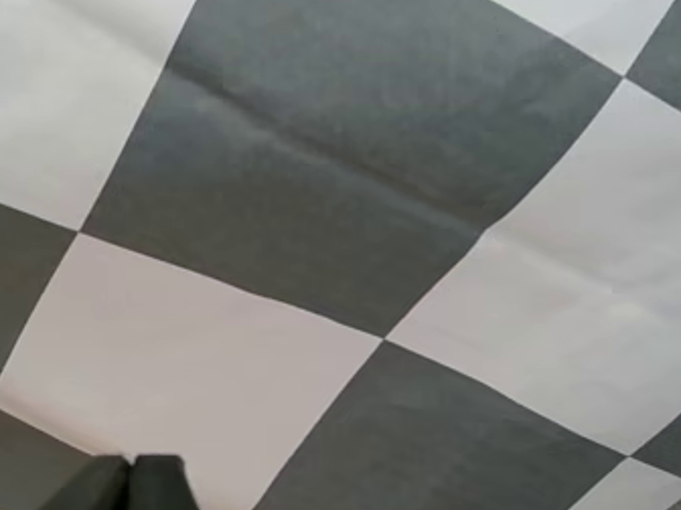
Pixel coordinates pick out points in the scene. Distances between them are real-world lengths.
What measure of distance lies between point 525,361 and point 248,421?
0.14 m

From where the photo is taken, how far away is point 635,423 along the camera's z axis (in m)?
0.43

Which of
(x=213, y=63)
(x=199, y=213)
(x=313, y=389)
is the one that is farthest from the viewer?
(x=313, y=389)

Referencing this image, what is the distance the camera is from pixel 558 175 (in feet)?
1.11

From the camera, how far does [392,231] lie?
0.34m

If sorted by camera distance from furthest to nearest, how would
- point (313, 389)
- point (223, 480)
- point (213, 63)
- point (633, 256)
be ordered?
point (223, 480) > point (313, 389) > point (633, 256) > point (213, 63)

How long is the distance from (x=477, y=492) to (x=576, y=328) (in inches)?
4.64

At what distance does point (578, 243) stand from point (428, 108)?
0.328 feet

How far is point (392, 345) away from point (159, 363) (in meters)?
0.11

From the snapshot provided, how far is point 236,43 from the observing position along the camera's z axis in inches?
11.48

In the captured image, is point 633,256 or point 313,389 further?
point 313,389

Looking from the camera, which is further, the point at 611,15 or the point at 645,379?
the point at 645,379

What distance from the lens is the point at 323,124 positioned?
310 millimetres

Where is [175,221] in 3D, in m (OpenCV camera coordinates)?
(-0.069, -0.014, 0.323)

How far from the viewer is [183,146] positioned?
30.5cm

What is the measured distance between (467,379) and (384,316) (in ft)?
0.20

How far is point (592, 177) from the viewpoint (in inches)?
13.44

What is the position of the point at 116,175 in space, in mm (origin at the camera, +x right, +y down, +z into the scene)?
(-90, -32, 306)

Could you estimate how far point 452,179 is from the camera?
1.088ft

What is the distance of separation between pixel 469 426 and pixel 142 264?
194mm

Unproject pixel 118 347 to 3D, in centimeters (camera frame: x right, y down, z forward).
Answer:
(-10.6, 4.4, 36.6)

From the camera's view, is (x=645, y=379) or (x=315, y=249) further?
(x=645, y=379)

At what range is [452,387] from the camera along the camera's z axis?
0.41 m
